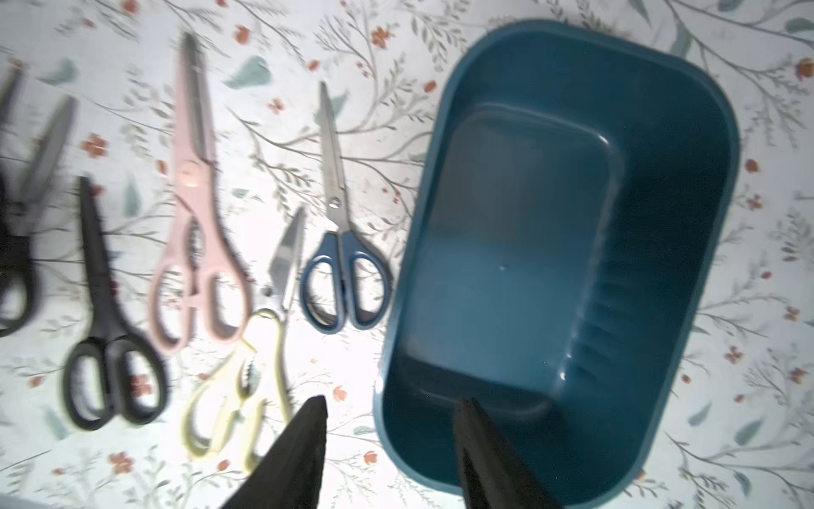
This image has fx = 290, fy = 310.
Query: What is the fingertip distance to the black-handled scissors at [111, 342]?
A: 13.3cm B: 7.1cm C: 3.8cm D: 24.9cm
Result: D
Query: Need to know: does aligning with the blue-handled scissors at [343, 250] require a leftward move of the jaws?
A: Yes B: No
Result: A
Query: Teleop check — nudging the hand 21cm forward, would it still be short of the blue-handled scissors at [343, 250]?
A: Yes B: No
Result: B
